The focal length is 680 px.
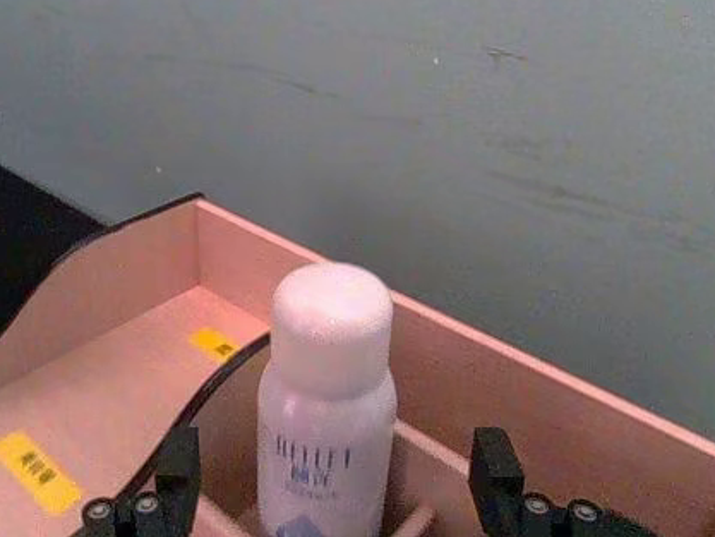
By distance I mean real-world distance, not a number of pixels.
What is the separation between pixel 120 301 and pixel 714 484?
0.267 metres

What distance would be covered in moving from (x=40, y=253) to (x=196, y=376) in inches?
12.32

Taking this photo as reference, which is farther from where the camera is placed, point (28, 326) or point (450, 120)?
point (450, 120)

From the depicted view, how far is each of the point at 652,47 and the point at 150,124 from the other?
14.29 inches

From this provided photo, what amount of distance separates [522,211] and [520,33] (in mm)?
89

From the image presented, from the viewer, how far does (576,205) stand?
13.05 inches

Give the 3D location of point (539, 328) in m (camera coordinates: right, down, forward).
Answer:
(0.097, 0.032, 0.374)

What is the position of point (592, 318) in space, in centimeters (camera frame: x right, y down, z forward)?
(11.8, 2.5, 35.2)

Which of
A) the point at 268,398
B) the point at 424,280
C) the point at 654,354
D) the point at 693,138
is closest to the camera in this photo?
the point at 268,398

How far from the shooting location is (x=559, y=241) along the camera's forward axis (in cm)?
34.5

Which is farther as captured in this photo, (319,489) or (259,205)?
(259,205)

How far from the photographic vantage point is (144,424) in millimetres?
291

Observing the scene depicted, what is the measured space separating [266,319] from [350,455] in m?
0.161

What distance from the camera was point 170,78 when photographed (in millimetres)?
472

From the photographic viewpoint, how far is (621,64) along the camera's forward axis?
292mm

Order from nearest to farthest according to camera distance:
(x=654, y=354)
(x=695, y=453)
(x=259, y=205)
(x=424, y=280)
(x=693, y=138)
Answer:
1. (x=695, y=453)
2. (x=693, y=138)
3. (x=654, y=354)
4. (x=424, y=280)
5. (x=259, y=205)

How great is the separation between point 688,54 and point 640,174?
0.055 m

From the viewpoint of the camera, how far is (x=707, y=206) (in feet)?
0.975

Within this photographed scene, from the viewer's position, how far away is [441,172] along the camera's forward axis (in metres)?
0.370

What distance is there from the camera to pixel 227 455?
0.274 metres

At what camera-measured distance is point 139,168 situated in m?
0.542

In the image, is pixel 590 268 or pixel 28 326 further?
pixel 590 268

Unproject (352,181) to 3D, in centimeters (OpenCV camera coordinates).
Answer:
(-0.4, -5.3, 40.9)
